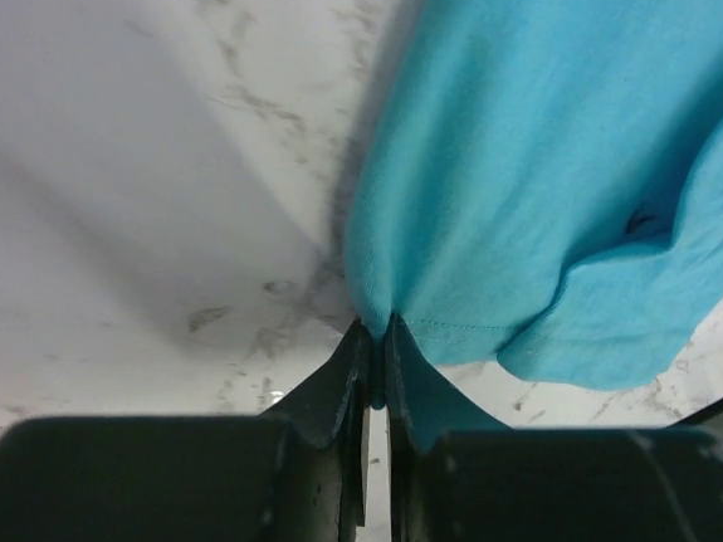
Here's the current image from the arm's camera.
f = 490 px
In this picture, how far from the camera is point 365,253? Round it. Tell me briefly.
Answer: It's 0.13 metres away.
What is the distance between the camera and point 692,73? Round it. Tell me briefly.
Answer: Looks like 0.12 metres.
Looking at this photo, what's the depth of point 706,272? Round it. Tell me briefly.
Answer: Depth: 0.18 metres.
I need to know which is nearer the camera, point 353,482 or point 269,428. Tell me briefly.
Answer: That would be point 269,428.
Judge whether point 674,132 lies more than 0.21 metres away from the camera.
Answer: No
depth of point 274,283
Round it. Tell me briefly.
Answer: It's 0.13 metres away.
